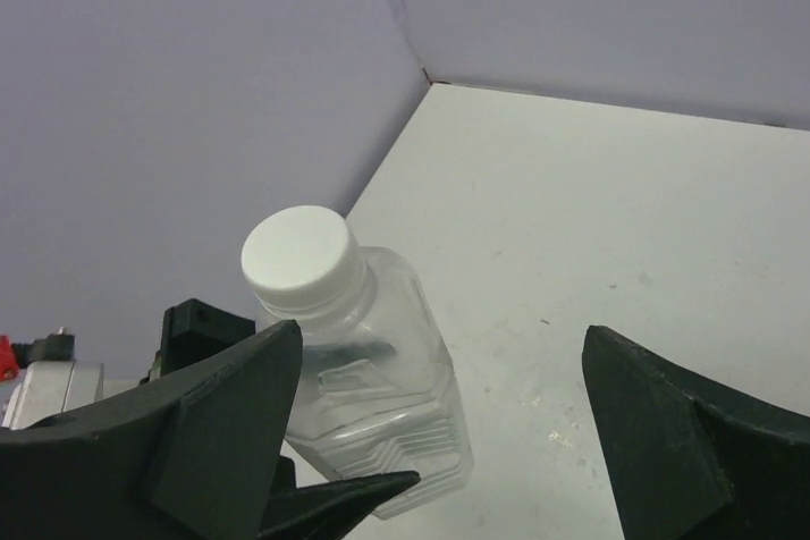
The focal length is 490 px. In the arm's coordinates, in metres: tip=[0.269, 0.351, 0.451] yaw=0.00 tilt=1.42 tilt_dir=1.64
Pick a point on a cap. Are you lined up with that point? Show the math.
Cap: pixel (295, 255)
Spot straight below the gripper: (604, 492)
Error right in the image: about -0.046 m
Error up in the image: about 0.029 m
Image right, in the arm's axes = (cos(yaw), sin(yaw)) = (cos(0.00), sin(0.00)) = (1.000, 0.000)
Image up, in the arm's axes = (-sin(yaw), cos(yaw)) = (0.000, 1.000)
Move = error right * image right + error up * image up = -0.046 * (1.000, 0.000) + 0.029 * (0.000, 1.000) = (-0.046, 0.029) m
Goal = tip + move = (0.269, 0.351) + (-0.046, 0.029) = (0.223, 0.380) m
Length of the move = sqrt((-0.046)^2 + 0.029^2) = 0.054 m
Lined up (within 0.02 m)? 0.054 >= 0.02, so no
